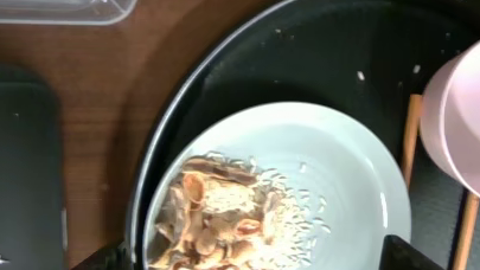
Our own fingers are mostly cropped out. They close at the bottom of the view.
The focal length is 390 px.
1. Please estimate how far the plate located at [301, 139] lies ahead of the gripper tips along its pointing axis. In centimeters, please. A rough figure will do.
17 centimeters
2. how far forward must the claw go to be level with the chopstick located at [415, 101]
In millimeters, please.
198 millimeters
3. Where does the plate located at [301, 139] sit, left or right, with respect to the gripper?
right
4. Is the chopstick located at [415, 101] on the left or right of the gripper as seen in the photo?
right
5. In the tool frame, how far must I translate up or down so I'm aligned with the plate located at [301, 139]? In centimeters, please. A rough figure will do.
6 centimeters down
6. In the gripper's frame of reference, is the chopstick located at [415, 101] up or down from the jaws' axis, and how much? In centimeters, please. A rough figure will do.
4 centimeters down
